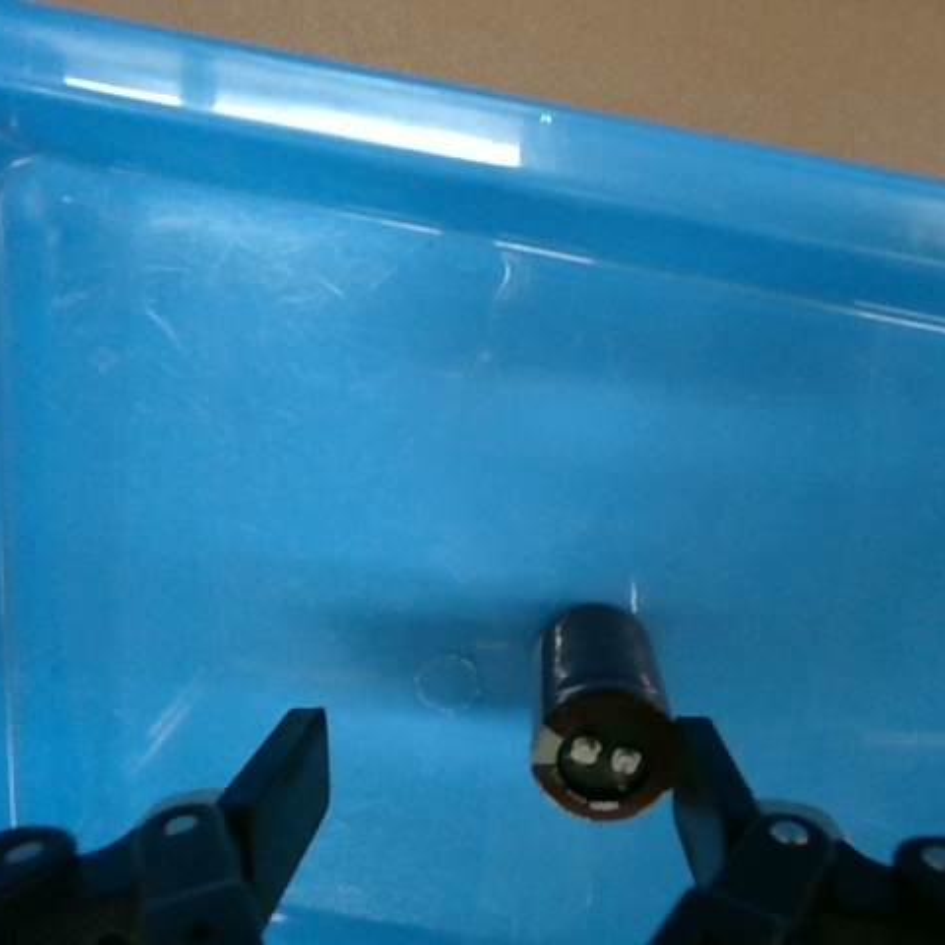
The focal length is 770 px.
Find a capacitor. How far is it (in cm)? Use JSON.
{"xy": [599, 715], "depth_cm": 14.7}
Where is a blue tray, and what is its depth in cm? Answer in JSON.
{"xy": [306, 396], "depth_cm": 17.1}
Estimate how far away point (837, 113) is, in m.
0.15
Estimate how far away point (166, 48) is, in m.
0.12
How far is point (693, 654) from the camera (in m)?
0.19
